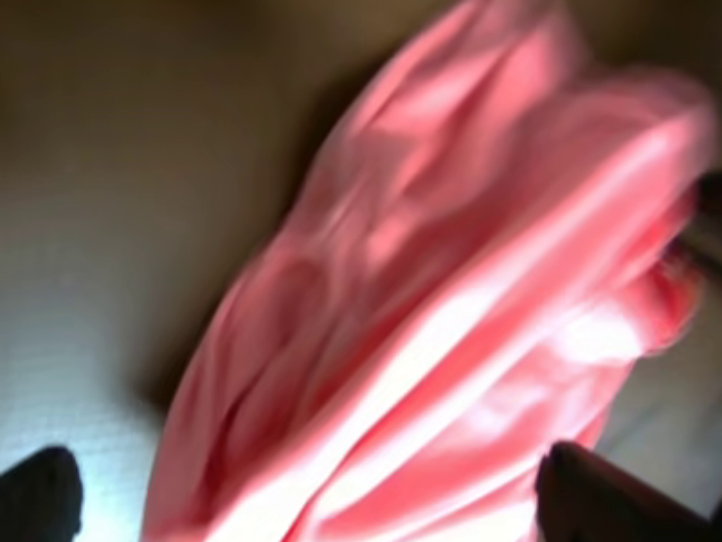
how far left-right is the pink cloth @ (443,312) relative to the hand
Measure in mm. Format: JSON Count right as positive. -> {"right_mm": 41}
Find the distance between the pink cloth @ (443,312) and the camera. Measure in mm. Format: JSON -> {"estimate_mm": 178}
